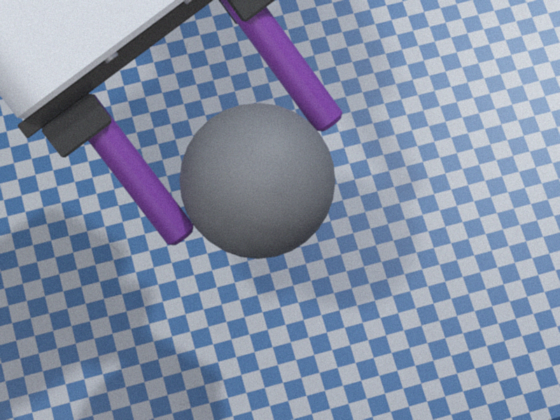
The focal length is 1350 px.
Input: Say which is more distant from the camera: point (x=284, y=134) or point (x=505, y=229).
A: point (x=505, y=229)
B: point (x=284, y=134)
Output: A
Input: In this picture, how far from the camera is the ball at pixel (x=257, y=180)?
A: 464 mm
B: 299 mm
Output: A
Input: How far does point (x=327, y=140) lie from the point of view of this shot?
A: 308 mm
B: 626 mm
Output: B
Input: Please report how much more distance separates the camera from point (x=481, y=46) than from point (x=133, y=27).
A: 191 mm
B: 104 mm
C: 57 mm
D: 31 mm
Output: A
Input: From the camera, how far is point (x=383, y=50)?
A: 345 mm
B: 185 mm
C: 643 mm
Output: C
